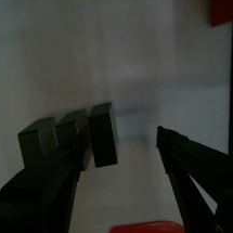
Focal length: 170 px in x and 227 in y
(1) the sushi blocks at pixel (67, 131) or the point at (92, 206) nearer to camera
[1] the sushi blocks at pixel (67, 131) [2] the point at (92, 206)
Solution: [1] the sushi blocks at pixel (67, 131)
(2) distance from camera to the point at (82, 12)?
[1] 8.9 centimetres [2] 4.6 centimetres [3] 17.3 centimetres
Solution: [3] 17.3 centimetres
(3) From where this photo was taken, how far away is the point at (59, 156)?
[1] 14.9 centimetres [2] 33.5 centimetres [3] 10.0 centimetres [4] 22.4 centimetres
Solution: [3] 10.0 centimetres
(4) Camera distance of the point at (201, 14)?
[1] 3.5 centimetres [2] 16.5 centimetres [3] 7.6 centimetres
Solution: [2] 16.5 centimetres
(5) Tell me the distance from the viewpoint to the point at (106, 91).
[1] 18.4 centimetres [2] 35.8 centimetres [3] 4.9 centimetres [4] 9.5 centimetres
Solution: [1] 18.4 centimetres
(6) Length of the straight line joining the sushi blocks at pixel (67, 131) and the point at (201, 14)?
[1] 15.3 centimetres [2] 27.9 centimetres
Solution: [1] 15.3 centimetres
